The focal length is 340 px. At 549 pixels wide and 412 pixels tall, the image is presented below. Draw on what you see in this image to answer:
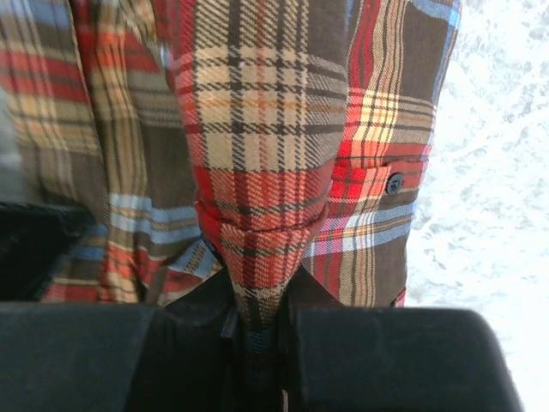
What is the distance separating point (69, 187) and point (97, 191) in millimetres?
13

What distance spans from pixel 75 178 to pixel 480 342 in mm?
181

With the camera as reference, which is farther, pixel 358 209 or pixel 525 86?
pixel 525 86

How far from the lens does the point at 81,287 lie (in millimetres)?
183

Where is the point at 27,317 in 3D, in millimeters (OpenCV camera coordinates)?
(-25, 11, 33)

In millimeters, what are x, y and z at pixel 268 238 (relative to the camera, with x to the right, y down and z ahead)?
(-3, 7, 72)

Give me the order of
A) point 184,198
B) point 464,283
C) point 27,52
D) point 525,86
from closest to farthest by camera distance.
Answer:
point 27,52 < point 184,198 < point 525,86 < point 464,283

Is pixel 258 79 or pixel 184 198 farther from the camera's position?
pixel 184 198

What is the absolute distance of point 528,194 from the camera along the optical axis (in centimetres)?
33.4

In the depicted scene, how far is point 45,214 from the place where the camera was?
0.474 feet

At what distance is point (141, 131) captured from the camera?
16.5 centimetres

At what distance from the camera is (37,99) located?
14.5 centimetres

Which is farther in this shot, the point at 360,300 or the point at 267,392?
the point at 360,300

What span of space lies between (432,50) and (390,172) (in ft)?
0.239

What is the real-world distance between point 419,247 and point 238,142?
0.271m

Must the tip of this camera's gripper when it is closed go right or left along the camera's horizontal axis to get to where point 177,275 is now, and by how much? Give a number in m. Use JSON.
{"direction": "left", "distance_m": 0.052}

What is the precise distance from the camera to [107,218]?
0.177 meters

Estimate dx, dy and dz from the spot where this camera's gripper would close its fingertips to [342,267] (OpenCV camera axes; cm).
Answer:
(4.2, 1.9, 5.2)

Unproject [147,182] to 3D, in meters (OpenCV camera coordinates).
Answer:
(-0.069, -0.011, 0.174)

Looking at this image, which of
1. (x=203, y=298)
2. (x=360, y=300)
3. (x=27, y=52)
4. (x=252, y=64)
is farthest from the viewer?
(x=360, y=300)

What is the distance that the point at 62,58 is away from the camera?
0.461ft

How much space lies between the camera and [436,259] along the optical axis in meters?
0.313

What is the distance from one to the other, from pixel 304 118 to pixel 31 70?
137 millimetres

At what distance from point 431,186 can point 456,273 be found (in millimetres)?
111

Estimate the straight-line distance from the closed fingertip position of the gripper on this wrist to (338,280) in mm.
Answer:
72

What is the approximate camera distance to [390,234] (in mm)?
218

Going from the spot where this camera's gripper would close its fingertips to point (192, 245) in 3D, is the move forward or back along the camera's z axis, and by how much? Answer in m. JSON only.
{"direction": "forward", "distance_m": 0.036}
